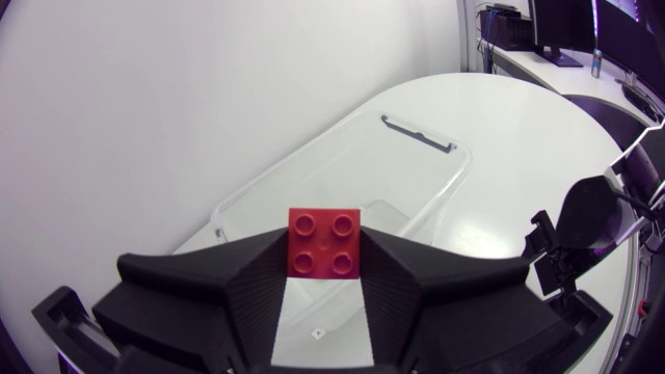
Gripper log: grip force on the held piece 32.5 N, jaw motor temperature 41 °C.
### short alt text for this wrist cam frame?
Gripper holding a toy brick above a white table

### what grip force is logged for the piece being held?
The logged grip force is 32.5 N.

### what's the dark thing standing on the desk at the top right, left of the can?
a computer monitor

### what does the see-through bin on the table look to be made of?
It looks like clear plastic.

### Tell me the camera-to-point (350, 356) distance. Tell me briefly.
Roughly 24.6 centimetres.

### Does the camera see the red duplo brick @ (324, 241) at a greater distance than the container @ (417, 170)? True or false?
false

